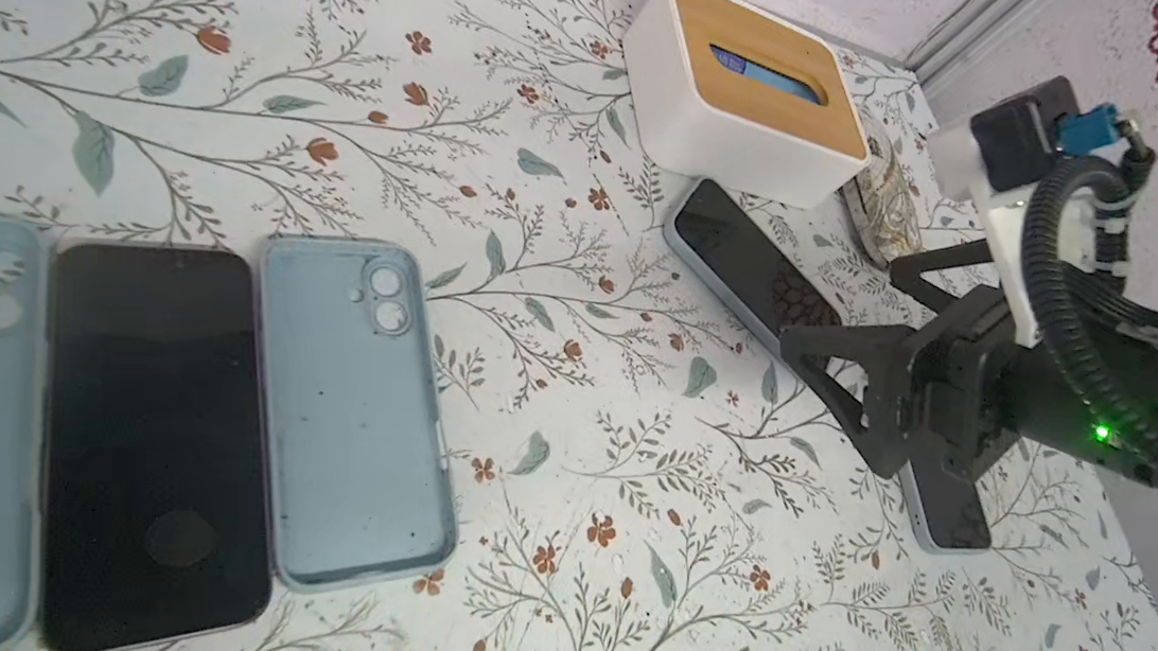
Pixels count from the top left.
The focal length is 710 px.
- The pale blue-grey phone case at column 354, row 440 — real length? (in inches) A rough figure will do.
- 6 inches
